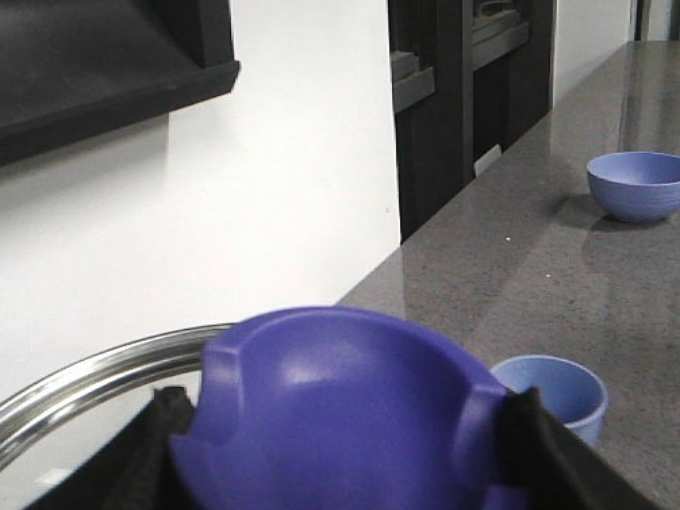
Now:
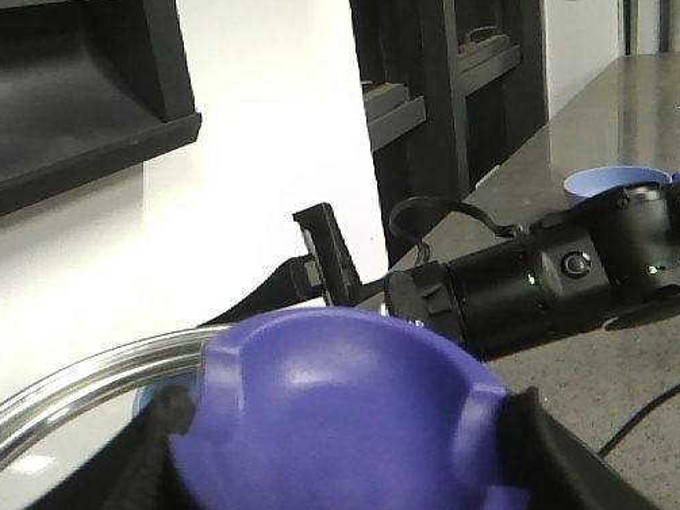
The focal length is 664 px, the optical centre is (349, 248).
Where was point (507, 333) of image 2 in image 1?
moved
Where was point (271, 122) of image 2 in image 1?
[299, 79]
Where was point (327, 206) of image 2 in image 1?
moved
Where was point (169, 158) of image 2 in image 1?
[197, 111]
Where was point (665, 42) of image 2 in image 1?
[676, 30]
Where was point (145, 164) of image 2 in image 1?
[171, 115]
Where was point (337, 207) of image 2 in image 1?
[356, 176]
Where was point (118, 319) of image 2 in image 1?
[135, 281]
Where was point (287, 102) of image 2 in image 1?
[317, 59]
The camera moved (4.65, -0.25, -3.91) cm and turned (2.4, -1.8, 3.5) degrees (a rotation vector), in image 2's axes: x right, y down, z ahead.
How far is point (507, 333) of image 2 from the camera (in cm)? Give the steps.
Same point in image 1: it moved, so can't triangulate
Depth by eye ~ 33.1 cm
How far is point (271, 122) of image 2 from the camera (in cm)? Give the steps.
Same point in image 1: (299, 79)
Lens distortion: small
Without the rotation = (299, 79) rotated by (-2.4, 1.8, -3.5) degrees = (311, 111)
Disparity in x = 311 - 271 = 40 px
Pixels from centre = 311 - 349 = -38 px
Depth = (focal length * move right - pixels from centre * move ahead) / disparity = (664 * 4.65 - (-38) * (-3.91)) / 40 = (3087.6 - 148.58) / 40 = 2939.02 / 40 = 73.5 cm
